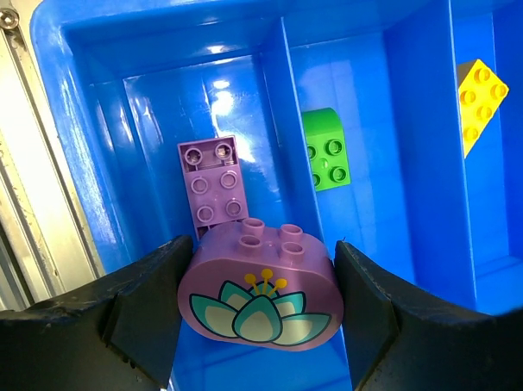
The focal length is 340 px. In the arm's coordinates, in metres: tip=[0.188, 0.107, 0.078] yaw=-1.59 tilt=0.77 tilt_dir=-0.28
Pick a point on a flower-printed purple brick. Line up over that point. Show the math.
Flower-printed purple brick: pixel (257, 288)
Going straight down, the gripper lands at: (262, 247)
Gap right in the picture: about -0.009 m
Gap up in the picture: about -0.005 m
Picture right, in the arm's axes = (cos(yaw), sin(yaw)) = (cos(-1.59), sin(-1.59)) = (-0.019, -1.000)
Picture up, in the arm's axes = (-sin(yaw), cos(yaw)) = (1.000, -0.019)
Move = gap right * picture right + gap up * picture up = -0.009 * (-0.019, -1.000) + (-0.005) * (1.000, -0.019) = (-0.005, 0.009) m
Target = tip + move = (0.188, 0.107) + (-0.005, 0.009) = (0.183, 0.116) m
Distance to move = sqrt((-0.005)^2 + 0.009^2) = 0.010 m
Lined up before the move (within 0.02 m)? 0.010 < 0.02, so yes
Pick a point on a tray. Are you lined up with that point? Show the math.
Tray: pixel (422, 129)
Going straight down, the gripper lands at: (262, 247)
Gap right in the picture: about 0.102 m
Gap up in the picture: about 0.057 m
Picture right, in the arm's axes = (cos(yaw), sin(yaw)) = (cos(-1.59), sin(-1.59)) = (-0.019, -1.000)
Picture up, in the arm's axes = (-sin(yaw), cos(yaw)) = (1.000, -0.019)
Move = gap right * picture right + gap up * picture up = 0.102 * (-0.019, -1.000) + 0.057 * (1.000, -0.019) = (0.055, -0.103) m
Target = tip + move = (0.188, 0.107) + (0.055, -0.103) = (0.243, 0.004) m
Distance to move = sqrt(0.055^2 + (-0.103)^2) = 0.117 m
Lined up (within 0.02 m)? 0.117 >= 0.02, so no
